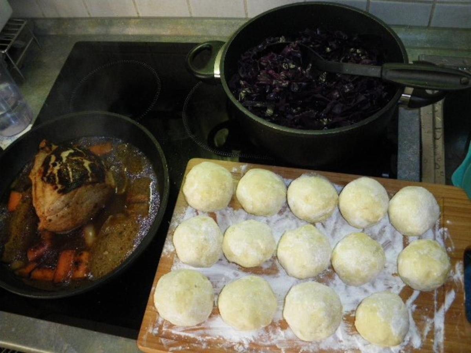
<question>Ignore everything else; how wide is the carrot chunk seen at x=64, y=266?
(1) 0.044 meters
(2) 0.022 meters</question>
<answer>(2) 0.022 meters</answer>
<question>How long is the carrot chunk seen at x=64, y=266 at its longest point?
(1) 0.134 meters
(2) 0.028 meters
(3) 0.047 meters
(4) 0.080 meters</question>
<answer>(3) 0.047 meters</answer>
<question>How wide is the raw dumpling dough ball seen at x=184, y=297 where the fingers would close on it?
(1) 0.044 meters
(2) 0.070 meters</question>
<answer>(2) 0.070 meters</answer>
<question>How wide does the hand have to open to take the roast meat?
(1) 0.118 meters
(2) 0.170 meters
(3) 0.083 meters</question>
<answer>(1) 0.118 meters</answer>
